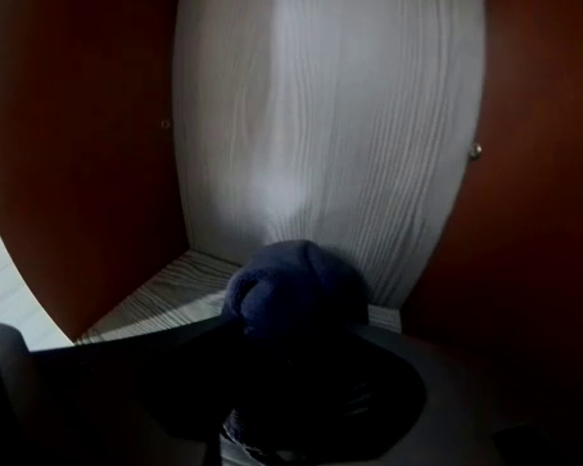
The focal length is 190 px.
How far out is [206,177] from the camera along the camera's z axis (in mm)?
139

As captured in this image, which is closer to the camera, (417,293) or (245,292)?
(245,292)

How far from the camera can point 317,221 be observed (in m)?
0.13

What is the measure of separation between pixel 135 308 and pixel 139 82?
0.16 m

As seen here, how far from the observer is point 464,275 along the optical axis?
0.08 meters

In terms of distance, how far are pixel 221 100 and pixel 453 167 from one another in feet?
0.47

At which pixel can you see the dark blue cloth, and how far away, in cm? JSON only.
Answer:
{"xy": [295, 288], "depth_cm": 9.1}

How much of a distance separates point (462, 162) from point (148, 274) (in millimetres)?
228

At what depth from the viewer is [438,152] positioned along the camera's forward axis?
8.2cm

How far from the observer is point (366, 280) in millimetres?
134

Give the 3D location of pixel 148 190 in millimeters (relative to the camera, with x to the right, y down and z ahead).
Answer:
(-107, -31, 123)

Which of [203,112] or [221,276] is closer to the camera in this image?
[203,112]

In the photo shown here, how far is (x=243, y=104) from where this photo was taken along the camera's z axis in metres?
0.10

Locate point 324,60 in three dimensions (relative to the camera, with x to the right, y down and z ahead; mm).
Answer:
(18, -90, 80)

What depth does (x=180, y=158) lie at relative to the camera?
137 mm

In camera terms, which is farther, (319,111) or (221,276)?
(221,276)

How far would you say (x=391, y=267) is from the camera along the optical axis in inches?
4.82

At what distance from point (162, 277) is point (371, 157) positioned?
0.585 feet
